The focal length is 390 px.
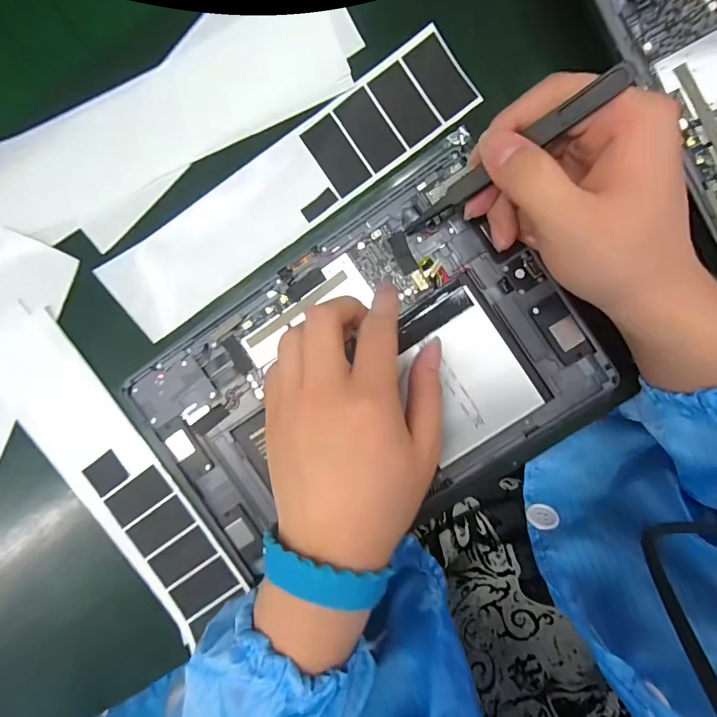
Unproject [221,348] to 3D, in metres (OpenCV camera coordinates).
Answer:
(-0.085, -0.006, 0.243)

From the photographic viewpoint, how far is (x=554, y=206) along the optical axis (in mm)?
165

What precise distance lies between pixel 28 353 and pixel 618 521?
40.5cm

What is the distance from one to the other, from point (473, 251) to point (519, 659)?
0.766 feet

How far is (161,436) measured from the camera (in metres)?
0.248

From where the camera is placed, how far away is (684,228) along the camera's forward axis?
7.03 inches

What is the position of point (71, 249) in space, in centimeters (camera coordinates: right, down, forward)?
(-20.1, -7.7, 27.4)

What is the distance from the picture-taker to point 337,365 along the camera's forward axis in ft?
0.597

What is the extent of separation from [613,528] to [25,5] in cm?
55.6

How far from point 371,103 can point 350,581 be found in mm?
274

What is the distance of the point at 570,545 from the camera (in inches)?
9.13

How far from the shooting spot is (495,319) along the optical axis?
0.756 ft

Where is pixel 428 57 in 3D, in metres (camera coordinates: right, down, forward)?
(0.045, -0.191, 0.248)

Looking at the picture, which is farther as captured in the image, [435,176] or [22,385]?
[22,385]

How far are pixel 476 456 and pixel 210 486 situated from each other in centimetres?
16.7

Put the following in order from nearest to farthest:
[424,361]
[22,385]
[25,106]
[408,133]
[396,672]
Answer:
[424,361], [396,672], [408,133], [22,385], [25,106]

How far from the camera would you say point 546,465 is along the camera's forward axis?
28.9 cm

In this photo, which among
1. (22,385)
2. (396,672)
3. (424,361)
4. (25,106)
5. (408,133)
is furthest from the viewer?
(25,106)

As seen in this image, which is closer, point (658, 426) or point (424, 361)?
point (424, 361)

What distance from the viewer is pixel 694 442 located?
214 mm

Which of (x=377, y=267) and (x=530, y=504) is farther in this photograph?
(x=530, y=504)

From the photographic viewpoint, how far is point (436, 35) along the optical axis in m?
0.245

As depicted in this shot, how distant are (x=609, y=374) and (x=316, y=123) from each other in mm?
239
